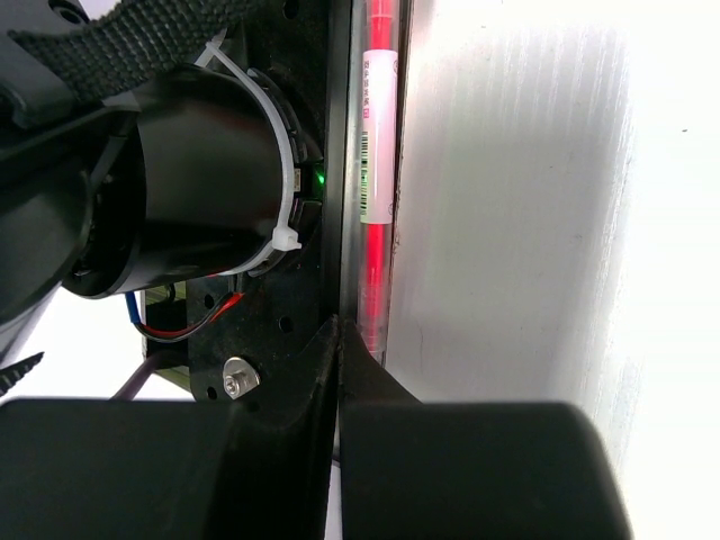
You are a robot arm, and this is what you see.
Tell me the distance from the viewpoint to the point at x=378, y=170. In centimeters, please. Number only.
12.9
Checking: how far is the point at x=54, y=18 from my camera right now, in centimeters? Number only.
7.2
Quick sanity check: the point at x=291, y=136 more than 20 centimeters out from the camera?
No.
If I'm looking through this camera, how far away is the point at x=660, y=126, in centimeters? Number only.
9.6
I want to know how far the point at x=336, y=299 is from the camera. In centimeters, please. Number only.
14.5
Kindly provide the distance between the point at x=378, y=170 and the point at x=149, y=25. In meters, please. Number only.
0.074
